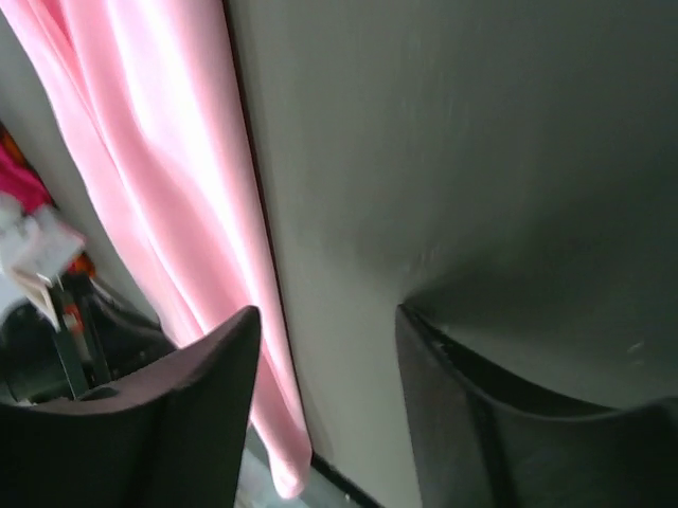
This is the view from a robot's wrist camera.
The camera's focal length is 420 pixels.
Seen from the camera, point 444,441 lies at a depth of 8.9cm.
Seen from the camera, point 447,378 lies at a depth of 8.5cm.
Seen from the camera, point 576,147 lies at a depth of 8.0cm.
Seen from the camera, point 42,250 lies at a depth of 27.3cm.
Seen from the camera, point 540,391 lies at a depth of 7.6cm.
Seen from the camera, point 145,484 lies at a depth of 6.2cm.
